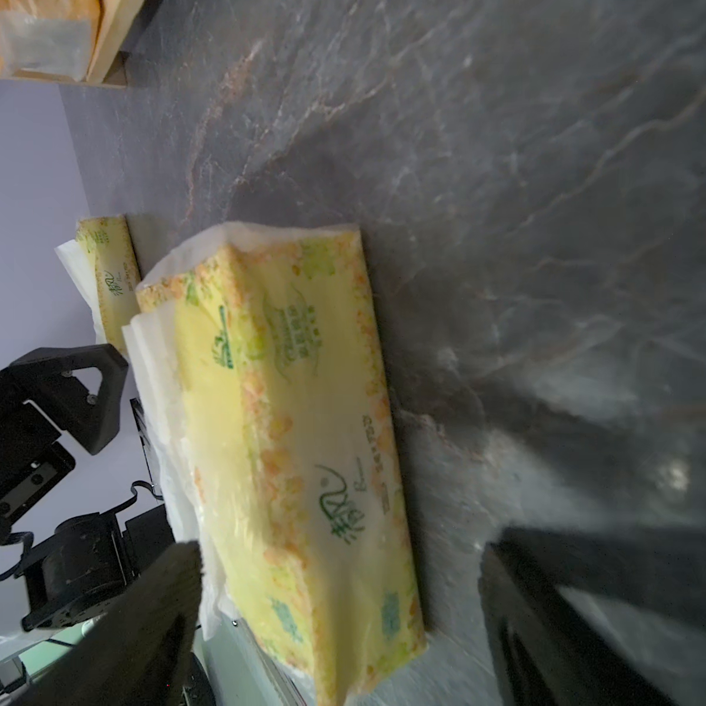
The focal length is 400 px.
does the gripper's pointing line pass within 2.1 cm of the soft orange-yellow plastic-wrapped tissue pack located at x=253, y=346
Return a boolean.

False

